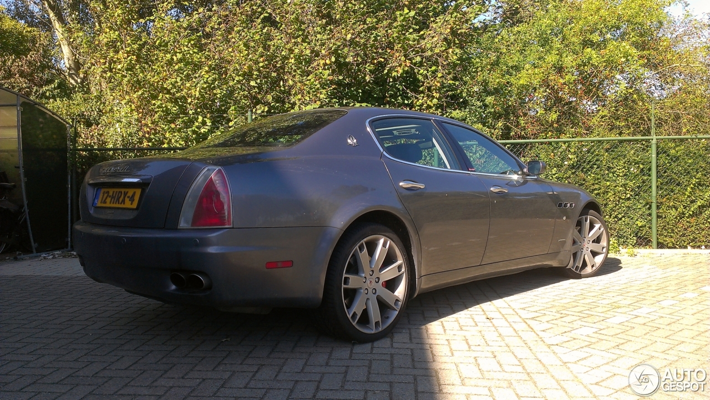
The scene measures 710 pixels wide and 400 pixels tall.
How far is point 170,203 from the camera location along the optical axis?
122 inches

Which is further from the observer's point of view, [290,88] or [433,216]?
[290,88]

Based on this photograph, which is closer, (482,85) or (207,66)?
(207,66)

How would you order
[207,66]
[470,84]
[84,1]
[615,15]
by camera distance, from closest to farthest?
[207,66] → [470,84] → [615,15] → [84,1]

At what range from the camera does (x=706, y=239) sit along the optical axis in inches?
309

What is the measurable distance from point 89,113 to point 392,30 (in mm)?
8276

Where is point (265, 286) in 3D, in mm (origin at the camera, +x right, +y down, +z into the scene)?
(-501, 484, 3113)

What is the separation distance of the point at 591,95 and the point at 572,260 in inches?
254

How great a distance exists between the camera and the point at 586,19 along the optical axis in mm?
11766

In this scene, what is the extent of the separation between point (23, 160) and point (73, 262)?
1611 millimetres

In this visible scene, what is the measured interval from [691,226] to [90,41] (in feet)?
36.5

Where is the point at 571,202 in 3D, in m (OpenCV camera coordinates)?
(2.16, 0.03, 5.54)

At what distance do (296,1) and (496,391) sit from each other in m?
6.77

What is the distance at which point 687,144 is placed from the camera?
25.6 feet

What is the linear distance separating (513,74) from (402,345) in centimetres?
974

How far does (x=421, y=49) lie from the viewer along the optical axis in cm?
812

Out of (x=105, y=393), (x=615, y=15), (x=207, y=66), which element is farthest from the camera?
(x=615, y=15)

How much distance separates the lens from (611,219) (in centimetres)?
797

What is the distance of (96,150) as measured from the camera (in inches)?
335

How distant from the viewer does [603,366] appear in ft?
10.6

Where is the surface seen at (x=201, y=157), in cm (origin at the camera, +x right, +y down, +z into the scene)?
(-92, -26, 332)

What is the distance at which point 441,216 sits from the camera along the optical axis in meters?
4.05
